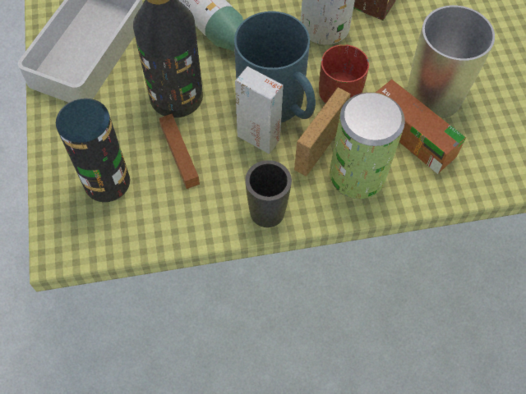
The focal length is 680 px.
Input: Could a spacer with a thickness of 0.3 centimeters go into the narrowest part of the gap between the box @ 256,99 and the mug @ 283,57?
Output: Yep.
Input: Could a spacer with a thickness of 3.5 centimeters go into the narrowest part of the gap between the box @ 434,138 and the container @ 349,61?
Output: Nope.
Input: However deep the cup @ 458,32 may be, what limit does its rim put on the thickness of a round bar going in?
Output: 7.5 centimeters.
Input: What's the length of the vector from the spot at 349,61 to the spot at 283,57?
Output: 8.2 centimeters.
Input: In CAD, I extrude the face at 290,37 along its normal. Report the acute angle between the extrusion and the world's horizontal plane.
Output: 0°.
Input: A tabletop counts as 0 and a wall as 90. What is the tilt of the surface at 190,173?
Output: 1°.
